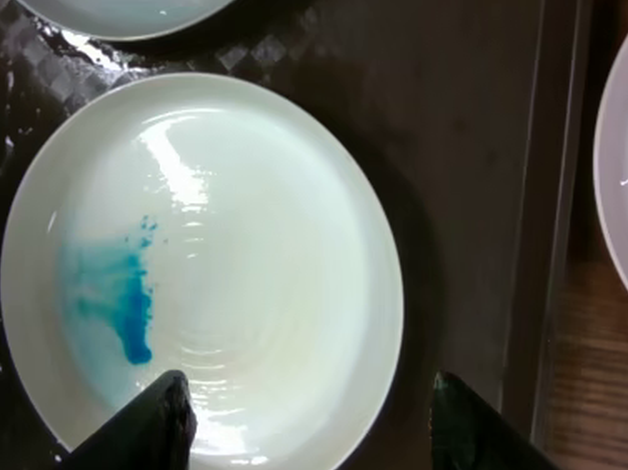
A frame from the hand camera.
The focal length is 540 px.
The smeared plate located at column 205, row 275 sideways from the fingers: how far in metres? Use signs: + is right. -0.048
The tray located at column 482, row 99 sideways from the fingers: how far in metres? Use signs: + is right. 0.067
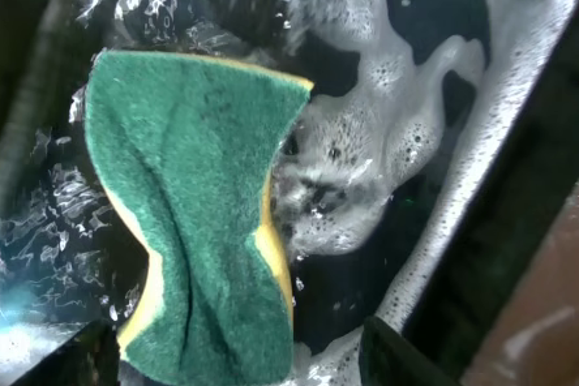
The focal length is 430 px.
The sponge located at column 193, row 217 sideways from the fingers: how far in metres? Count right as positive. -0.014
